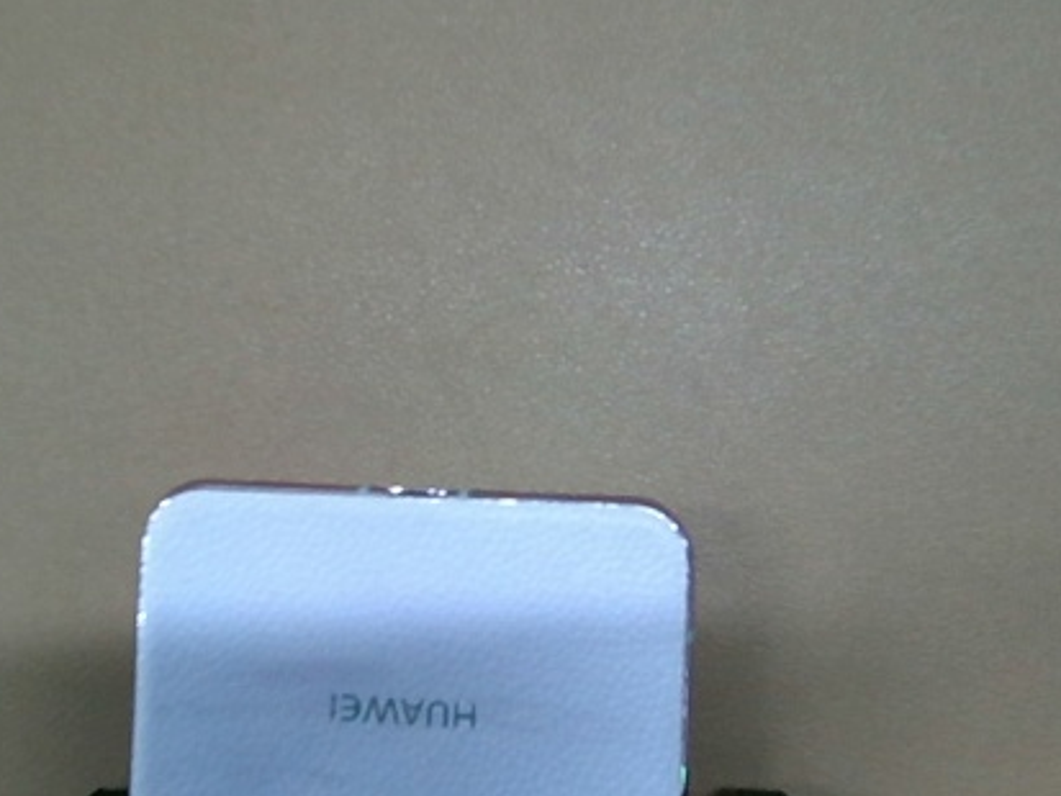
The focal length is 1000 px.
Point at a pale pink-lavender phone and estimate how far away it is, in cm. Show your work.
Pixel: (417, 684)
Edges: (133, 762), (685, 781)
Size in the image = √((685 - 133)² + (781 - 762)²) = 552 px
Actual size ≈ 7.1 cm
Depth = focal length · actual size / size in the image = 1000 · 7.1 / 552 = 12.9 cm
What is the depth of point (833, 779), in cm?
14.3
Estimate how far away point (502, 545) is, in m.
0.129
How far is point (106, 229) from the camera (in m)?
0.146
